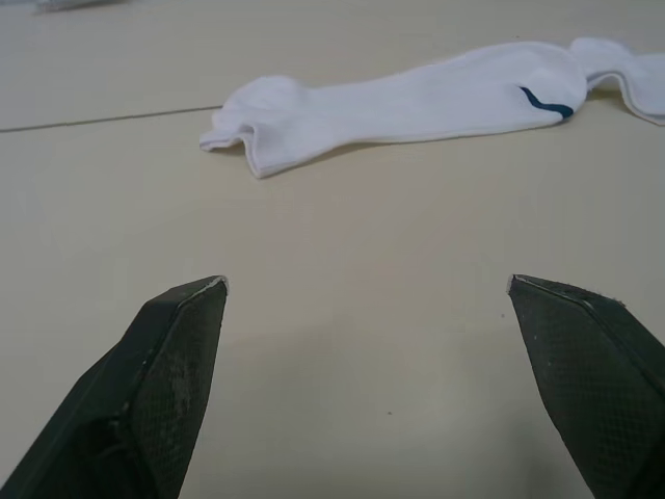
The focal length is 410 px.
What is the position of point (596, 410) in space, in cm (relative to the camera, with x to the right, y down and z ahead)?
(4.5, 2.8, 6.8)

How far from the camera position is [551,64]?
0.831 feet

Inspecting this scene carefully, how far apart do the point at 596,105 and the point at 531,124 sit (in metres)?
0.053

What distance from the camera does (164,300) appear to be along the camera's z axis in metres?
0.076

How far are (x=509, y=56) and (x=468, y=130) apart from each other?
78 mm

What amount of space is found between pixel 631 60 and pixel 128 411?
32.8 cm

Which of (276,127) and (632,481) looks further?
(276,127)

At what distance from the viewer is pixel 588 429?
70 mm

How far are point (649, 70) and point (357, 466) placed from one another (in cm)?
29.8

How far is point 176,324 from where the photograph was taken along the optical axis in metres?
0.069

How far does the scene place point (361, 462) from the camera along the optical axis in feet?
0.324

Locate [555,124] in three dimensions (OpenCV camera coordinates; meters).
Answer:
(0.127, -0.070, 0.231)

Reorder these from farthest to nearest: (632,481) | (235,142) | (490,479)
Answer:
(235,142) → (490,479) → (632,481)

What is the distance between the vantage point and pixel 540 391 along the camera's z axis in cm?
8.8

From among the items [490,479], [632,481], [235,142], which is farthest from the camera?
[235,142]

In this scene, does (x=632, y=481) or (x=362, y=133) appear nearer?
(x=632, y=481)

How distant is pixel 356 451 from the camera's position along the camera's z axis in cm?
10.1

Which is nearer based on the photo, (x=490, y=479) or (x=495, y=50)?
(x=490, y=479)

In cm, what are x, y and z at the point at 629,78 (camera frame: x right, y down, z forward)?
(17.2, -9.7, 23.4)

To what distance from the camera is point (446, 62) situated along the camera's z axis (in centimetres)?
27.4

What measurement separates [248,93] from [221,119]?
2.9 centimetres

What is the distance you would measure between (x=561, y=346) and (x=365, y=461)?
0.053 meters

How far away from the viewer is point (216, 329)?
0.093 m
